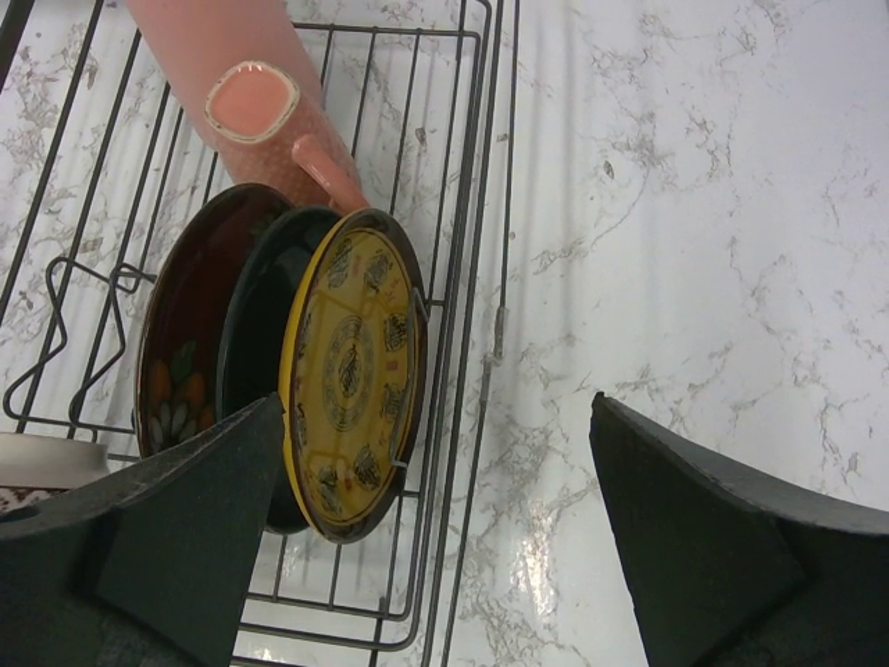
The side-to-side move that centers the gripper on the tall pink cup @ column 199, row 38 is 114 mm left.
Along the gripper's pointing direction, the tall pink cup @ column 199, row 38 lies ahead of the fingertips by 196 mm.
